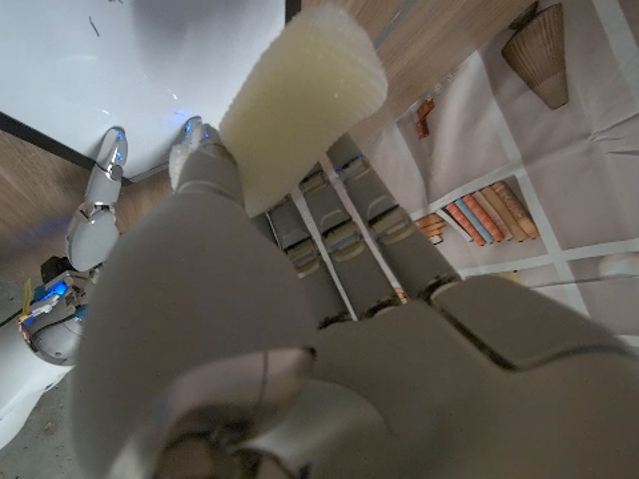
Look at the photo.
sensor-to-surface at [421, 57] distance: 42.2 cm
true distance the surface at [537, 21] to the surface at [571, 198]: 23.6 cm
est. distance the surface at [421, 57] to the surface at [509, 169]: 24.3 cm
the surface at [509, 169] depth value: 53.3 cm
which farther the surface at [537, 21] vs the surface at [505, 136]: The surface at [505, 136]
the surface at [510, 131] range from camera: 51.1 cm
depth reading for the surface at [558, 185]: 48.9 cm
